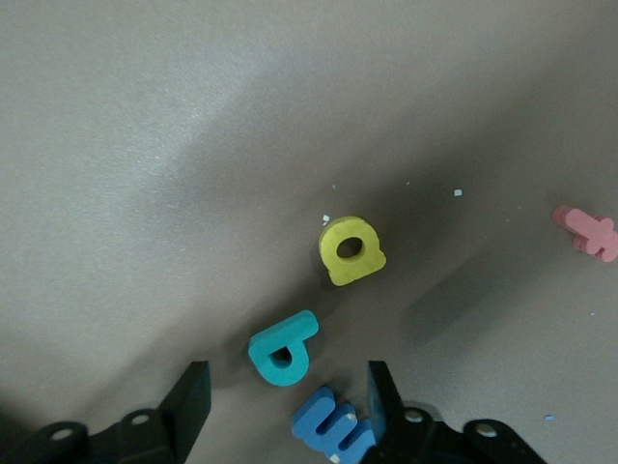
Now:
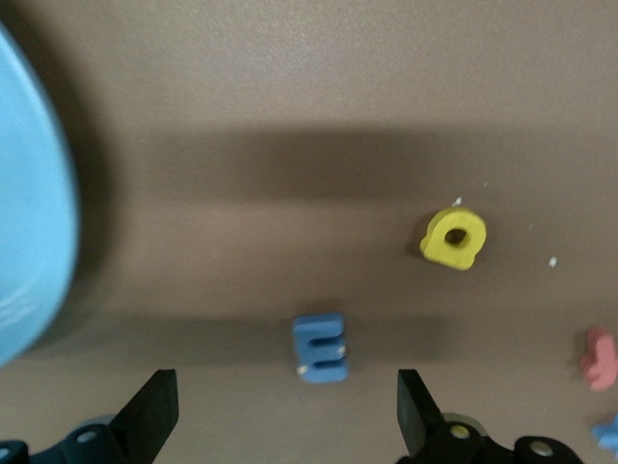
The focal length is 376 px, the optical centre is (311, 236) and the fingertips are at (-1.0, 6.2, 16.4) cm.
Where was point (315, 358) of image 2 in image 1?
[336, 441]
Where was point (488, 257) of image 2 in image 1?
[397, 237]
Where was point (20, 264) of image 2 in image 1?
out of view
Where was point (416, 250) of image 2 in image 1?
[329, 284]
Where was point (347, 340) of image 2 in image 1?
[349, 402]
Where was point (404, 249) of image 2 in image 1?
[320, 288]
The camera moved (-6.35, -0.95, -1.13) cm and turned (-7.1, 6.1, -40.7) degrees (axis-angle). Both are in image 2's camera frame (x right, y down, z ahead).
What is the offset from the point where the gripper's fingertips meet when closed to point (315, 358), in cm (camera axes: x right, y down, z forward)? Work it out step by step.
In image 1: (336, 441)
Lens distortion: small
Corrected for the turn = (336, 441) rotated by (7.1, -6.1, 40.7) degrees = (180, 346)
Shift in x = 180 - 315 = -135 px
Pixels from centre = 180 - 311 = -131 px
Depth = (focal length · move right - pixels from centre · move ahead) / shift = (376 · (-6.35) - (-131) · (-1.13)) / (-135) = (-2387.6 - 148.03) / (-135) = -2535.63 / (-135) = 18.8 cm
Right of the camera = (x - centre x) · depth / focal length = (315 - 311) · 18.8 / 376 = 0.2 cm
Down from the camera = (y - centre y) · depth / focal length = (358 - 236) · 18.8 / 376 = 6.1 cm
Offset = (right, down, depth) - fingertips = (0.2, 6.1, 18.8) - (-1.0, 6.2, 16.4) = (1.2, -0.1, 2.4) cm
Between the fingers? no
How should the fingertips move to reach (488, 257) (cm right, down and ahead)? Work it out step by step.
In image 1: (397, 237)
Lens distortion: small
Corrected for the turn = (397, 237) rotated by (7.1, -6.1, 40.7) degrees = (354, 236)
Shift in x = 354 - 488 = -134 px
Pixels from centre = 354 - 311 = 43 px
Depth = (focal length · move right - pixels from centre · move ahead) / shift = (376 · (-6.35) - 43 · (-1.13)) / (-134) = (-2387.6 - (-48.59)) / (-134) = -2339.01 / (-134) = 17.5 cm
Right of the camera = (x - centre x) · depth / focal length = (488 - 311) · 17.5 / 376 = 8.2 cm
Down from the camera = (y - centre y) · depth / focal length = (257 - 236) · 17.5 / 376 = 1.0 cm
Offset = (right, down, depth) - fingertips = (8.2, 1.0, 17.5) - (-1.0, 6.2, 16.4) = (9.2, -5.2, 1.1) cm
Between the fingers? no
